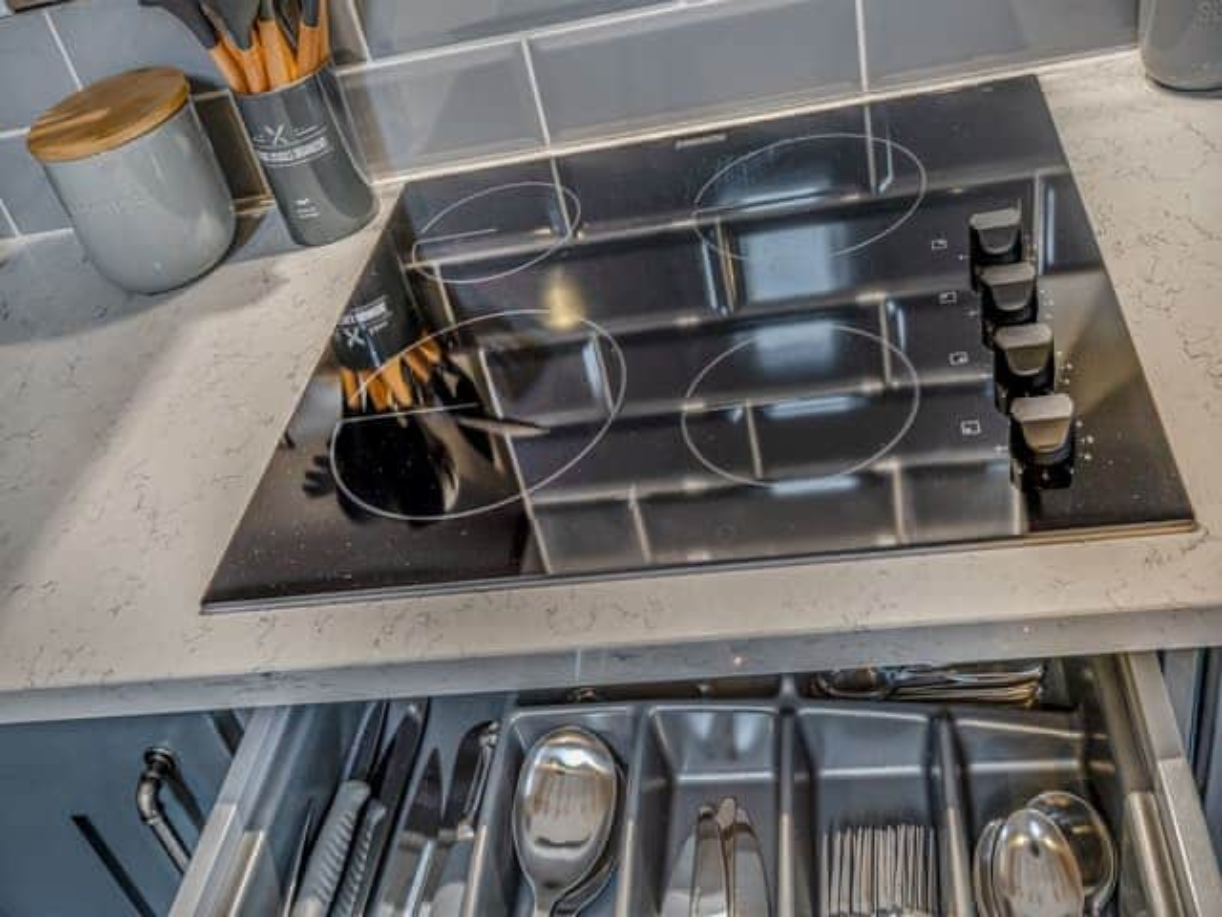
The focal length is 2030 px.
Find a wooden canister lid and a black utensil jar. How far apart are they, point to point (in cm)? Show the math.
Wooden canister lid: at (107, 113), depth ≈ 163.3 cm
Black utensil jar: at (310, 157), depth ≈ 163.2 cm
Offset in the image plane ≈ 16.7 cm
Depth offset = 163.3 − 163.2 = 0.1 cm
Straight-line distance = √(offset in the image plane² + depth offset²) = √(16.7² + 0.1²) = 16.7 cm
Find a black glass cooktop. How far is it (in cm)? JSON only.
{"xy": [716, 362], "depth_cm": 144.0}
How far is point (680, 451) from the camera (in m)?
1.367
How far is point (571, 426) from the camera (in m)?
1.414
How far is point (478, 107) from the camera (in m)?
1.732
